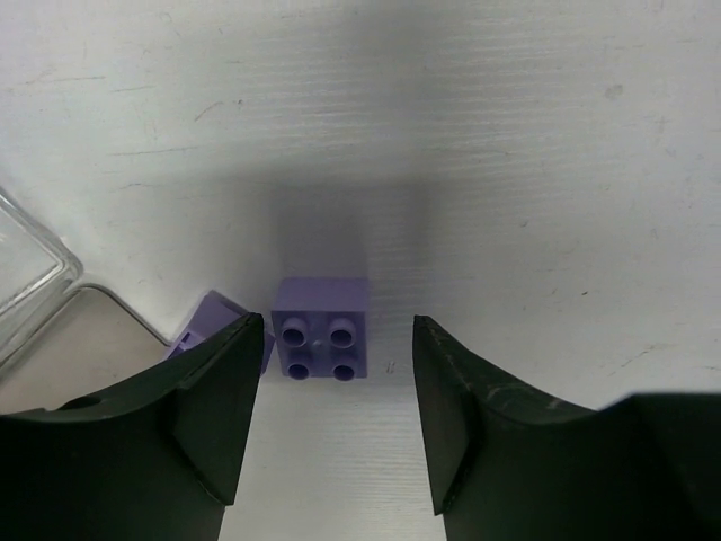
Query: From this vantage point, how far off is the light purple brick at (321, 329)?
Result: I'd estimate 149 millimeters.
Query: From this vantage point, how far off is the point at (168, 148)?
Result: I'd estimate 138 millimeters.
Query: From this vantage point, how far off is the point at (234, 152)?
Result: I'd estimate 137 millimeters.
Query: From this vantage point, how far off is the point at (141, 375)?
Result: I'd estimate 92 millimeters.
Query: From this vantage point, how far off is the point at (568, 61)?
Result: I'd estimate 116 millimeters.
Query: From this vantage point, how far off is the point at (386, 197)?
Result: I'd estimate 141 millimeters.
